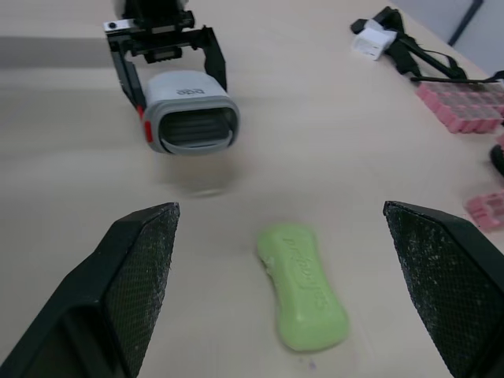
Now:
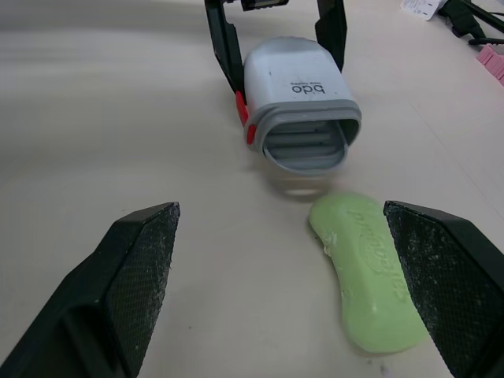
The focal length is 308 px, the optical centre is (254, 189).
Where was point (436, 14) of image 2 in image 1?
[383, 54]
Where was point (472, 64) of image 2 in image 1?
[411, 100]
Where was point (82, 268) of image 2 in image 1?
on the gripper
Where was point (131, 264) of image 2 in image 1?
on the gripper
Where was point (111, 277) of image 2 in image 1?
on the gripper
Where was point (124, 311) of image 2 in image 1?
on the gripper
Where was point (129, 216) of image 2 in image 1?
on the gripper
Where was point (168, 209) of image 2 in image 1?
on the gripper
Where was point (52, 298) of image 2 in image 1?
on the gripper
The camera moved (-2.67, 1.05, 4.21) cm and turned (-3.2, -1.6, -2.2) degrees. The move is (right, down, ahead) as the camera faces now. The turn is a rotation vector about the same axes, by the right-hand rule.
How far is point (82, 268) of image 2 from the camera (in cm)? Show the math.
Match in image 1: it moves with the camera, so can't triangulate
Depth ≈ 6.2 cm
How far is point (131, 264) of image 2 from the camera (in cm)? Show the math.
Match in image 1: it moves with the camera, so can't triangulate
Depth ≈ 6.6 cm
